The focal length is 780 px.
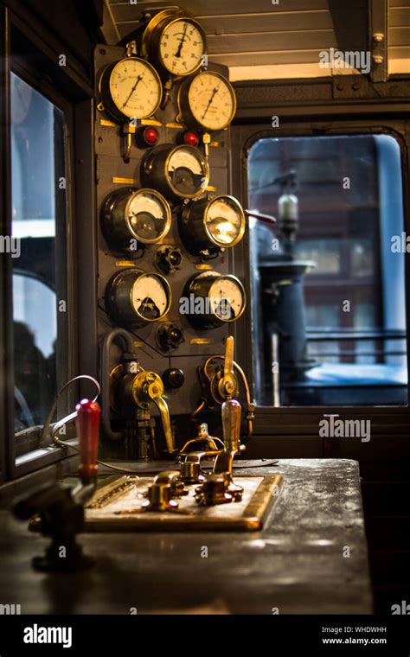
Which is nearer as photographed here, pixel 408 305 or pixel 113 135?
pixel 113 135

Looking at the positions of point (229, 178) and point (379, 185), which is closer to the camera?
point (229, 178)

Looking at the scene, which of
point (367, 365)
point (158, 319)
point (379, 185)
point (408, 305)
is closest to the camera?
point (158, 319)

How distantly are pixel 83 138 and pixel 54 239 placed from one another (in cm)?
49

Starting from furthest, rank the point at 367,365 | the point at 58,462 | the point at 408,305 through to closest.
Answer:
the point at 367,365
the point at 408,305
the point at 58,462

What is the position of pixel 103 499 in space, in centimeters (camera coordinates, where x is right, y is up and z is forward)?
(-27, -45, 207)

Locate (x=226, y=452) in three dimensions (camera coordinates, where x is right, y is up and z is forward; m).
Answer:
(0.06, -0.35, 2.21)

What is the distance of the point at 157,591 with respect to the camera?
1.32 meters

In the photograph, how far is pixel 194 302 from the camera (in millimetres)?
3602

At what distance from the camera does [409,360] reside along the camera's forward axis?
159 inches

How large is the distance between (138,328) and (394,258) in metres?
8.30

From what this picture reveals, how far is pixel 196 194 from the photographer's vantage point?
3.56 metres

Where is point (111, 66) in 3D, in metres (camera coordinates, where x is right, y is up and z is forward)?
(-0.41, 1.15, 3.40)

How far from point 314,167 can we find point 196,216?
1037 cm

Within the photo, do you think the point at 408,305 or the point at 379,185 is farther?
the point at 379,185

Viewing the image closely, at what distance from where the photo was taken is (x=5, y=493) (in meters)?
2.36

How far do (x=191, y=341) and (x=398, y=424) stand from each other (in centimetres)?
120

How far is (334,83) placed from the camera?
3.96 metres

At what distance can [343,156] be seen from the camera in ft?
42.9

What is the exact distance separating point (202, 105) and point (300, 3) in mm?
669

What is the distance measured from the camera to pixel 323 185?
1438 cm

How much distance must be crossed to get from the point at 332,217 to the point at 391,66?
35.0ft

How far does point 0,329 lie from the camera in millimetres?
2371
